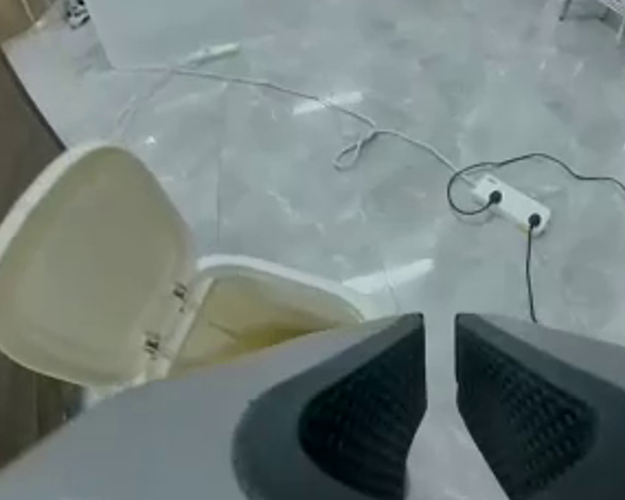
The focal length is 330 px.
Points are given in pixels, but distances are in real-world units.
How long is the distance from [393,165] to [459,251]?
1.099ft

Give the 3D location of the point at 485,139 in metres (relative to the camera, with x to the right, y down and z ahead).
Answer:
(0.559, -0.354, 0.945)

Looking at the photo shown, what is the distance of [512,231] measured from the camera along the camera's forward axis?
0.79 metres

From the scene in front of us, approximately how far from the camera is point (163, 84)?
1353 millimetres

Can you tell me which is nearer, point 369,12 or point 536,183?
point 536,183

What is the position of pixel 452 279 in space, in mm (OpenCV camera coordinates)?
(329, 84, 768)

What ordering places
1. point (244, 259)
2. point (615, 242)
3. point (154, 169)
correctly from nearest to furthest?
point (244, 259) → point (615, 242) → point (154, 169)

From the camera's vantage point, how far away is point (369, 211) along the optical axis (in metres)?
0.90

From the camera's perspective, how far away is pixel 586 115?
91.8cm

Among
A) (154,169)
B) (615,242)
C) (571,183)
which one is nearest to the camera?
(615,242)

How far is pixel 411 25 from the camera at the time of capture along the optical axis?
136.6 cm

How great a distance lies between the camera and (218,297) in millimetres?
469

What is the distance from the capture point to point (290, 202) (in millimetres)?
957

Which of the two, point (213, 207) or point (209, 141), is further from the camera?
point (209, 141)

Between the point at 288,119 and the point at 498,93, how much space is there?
2.687ft

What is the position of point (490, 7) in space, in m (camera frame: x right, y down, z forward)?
(0.976, -1.435, 1.416)

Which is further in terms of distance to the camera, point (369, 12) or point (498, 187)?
point (369, 12)

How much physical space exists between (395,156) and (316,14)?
1.13 meters

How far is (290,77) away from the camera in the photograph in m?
1.24

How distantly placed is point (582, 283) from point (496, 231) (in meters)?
0.27

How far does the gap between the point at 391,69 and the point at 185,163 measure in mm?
853

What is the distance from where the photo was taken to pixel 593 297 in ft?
2.15

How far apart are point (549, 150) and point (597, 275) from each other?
0.47 m
